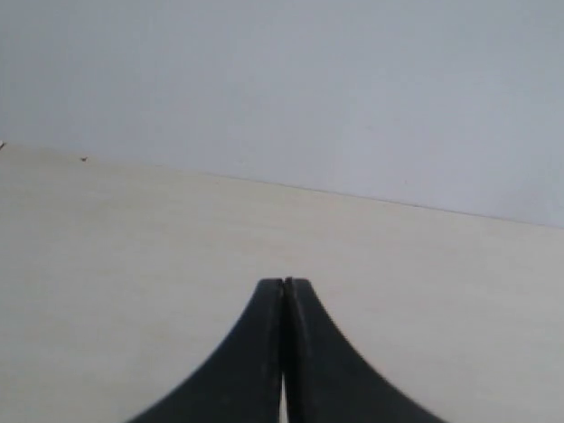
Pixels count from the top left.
Estimate how far from the lens the surface at (443, 311) is. Report lengths in metres. No need to be exact. Tell me briefly.
Answer: 0.55m.
Where in the image do you see a wall, and how far from the camera (in metres)?
Answer: (357, 96), 0.58m
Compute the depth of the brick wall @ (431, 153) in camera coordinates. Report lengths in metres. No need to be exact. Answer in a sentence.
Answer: I can't find the brick wall in this picture.
